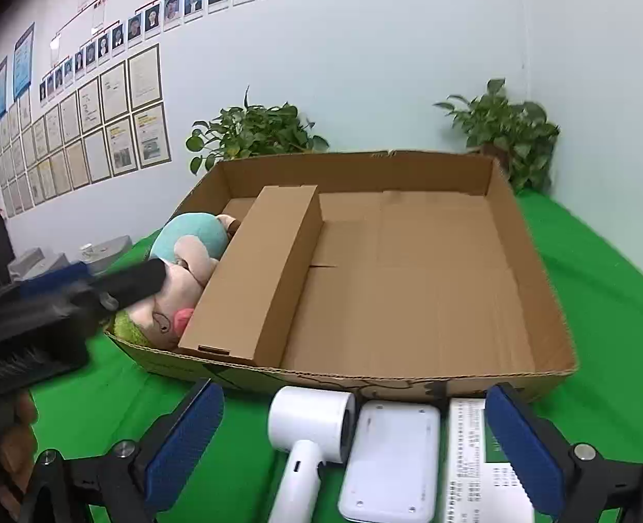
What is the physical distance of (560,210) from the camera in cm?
72.7

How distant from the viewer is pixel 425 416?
0.229 metres

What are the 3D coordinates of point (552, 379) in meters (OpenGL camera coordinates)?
(0.184, -0.092, -0.194)

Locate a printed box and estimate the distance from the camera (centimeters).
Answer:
(480,499), 14.5 centimeters

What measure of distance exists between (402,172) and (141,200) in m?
1.644

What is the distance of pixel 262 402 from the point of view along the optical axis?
0.287 m

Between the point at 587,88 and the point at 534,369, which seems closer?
the point at 534,369

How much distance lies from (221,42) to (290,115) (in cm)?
53.2

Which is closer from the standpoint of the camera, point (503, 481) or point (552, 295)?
point (503, 481)

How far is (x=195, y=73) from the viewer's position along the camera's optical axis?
1.237m

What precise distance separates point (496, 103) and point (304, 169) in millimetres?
855

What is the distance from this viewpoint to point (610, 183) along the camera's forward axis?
0.534 metres

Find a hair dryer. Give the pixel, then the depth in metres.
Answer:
(299, 468), 0.185 metres

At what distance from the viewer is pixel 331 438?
0.200 metres

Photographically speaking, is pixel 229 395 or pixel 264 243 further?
pixel 264 243

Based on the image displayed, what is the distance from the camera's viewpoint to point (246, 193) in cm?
55.5

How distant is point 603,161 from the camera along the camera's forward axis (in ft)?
1.797

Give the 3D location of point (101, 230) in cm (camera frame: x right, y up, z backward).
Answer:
(-149.3, 23.9, -178.3)

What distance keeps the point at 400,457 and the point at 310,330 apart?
170 mm

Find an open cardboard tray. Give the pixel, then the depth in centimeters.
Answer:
(532,261), 29.5 centimeters

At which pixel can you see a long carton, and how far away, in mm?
[258,271], 327 mm
